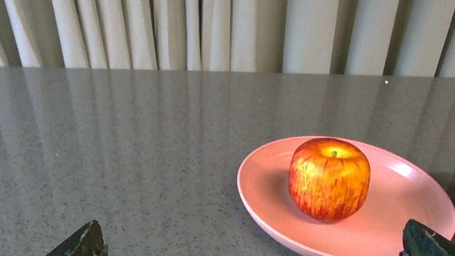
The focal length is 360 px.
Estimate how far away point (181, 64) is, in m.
0.749
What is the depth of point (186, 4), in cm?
67.6
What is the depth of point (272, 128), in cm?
51.6
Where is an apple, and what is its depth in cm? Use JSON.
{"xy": [329, 169], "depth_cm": 29.2}
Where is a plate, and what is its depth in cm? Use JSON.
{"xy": [364, 241], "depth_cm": 30.8}
